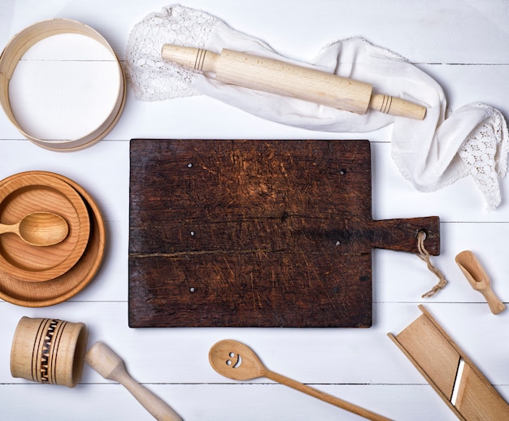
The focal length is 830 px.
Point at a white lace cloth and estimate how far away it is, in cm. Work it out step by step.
Pixel: (354, 60)
Edge pixels: (129, 37), (506, 154)
Apparent size = sqrt((506 - 129)^2 + (154 - 37)^2) = 395 px
Physical size ≈ 60.3 cm
Depth = focal length * physical size / apparent size = 830 * 60.3 / 395 = 126.7 cm
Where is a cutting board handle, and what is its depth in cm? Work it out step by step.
Pixel: (406, 234)
Edge pixels: (368, 234), (439, 234)
Apparent size = 439 - 368 = 71 px
Physical size ≈ 10.7 cm
Depth = focal length * physical size / apparent size = 830 * 10.7 / 71 = 125.1 cm
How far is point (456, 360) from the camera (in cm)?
125.0
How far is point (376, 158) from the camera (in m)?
1.286
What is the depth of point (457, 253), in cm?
128.3
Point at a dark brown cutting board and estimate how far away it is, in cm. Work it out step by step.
Pixel: (258, 234)
Edge pixels: (131, 232), (438, 234)
Apparent size = sqrt((438 - 131)^2 + (234 - 232)^2) = 307 px
Physical size ≈ 46.4 cm
Depth = focal length * physical size / apparent size = 830 * 46.4 / 307 = 125.4 cm
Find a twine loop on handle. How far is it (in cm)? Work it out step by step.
Pixel: (429, 265)
Edge pixels: (419, 231), (437, 291)
Apparent size = sqrt((437 - 419)^2 + (291 - 231)^2) = 63 px
Physical size ≈ 9.5 cm
Depth = focal length * physical size / apparent size = 830 * 9.5 / 63 = 125.2 cm
